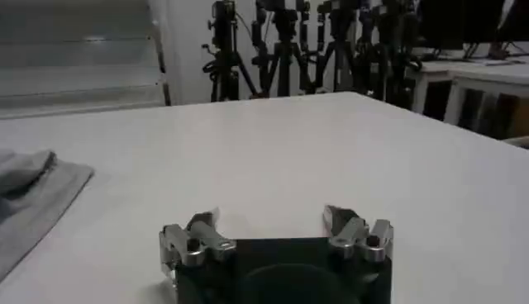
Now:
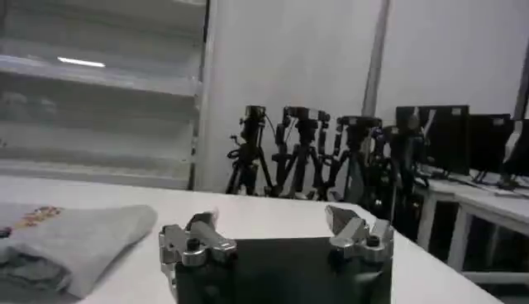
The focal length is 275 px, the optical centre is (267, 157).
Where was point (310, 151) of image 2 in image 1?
[292, 49]
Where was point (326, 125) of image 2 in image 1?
[306, 16]
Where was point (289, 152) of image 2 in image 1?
[270, 52]
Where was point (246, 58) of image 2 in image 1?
out of view
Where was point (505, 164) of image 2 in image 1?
[499, 31]
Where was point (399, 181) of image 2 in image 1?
[389, 69]
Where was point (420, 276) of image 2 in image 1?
[437, 144]
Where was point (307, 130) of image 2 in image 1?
[286, 24]
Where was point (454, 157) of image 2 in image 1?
[447, 31]
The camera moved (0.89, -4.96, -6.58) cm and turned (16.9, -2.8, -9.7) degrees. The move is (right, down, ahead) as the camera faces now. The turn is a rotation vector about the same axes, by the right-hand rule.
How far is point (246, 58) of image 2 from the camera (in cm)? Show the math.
In image 1: out of view, so can't triangulate
Depth by eye ~ 162.3 cm
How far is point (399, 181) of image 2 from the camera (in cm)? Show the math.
In image 1: (389, 69)
Lens distortion: small
Without the rotation = (389, 69) rotated by (-16.9, 2.8, 9.7) degrees = (407, 174)
Parallax in x = 407 - 399 = 8 px, too small to triangulate
Depth by eye ~ 136.1 cm
